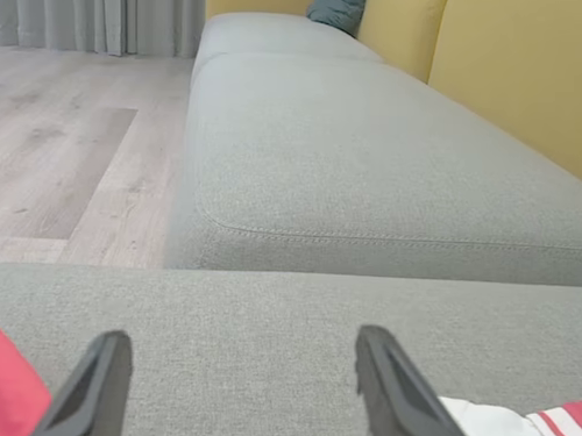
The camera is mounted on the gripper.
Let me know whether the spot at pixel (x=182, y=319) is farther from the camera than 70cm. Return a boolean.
False

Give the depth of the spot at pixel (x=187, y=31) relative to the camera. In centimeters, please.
Looks like 361.7cm.

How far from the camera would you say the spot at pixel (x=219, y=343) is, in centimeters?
Roughly 32.7cm.

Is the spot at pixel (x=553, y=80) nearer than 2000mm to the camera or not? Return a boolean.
True

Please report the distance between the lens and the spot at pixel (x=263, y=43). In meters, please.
1.724m or so.

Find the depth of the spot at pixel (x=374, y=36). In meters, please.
Looks like 2.152m.

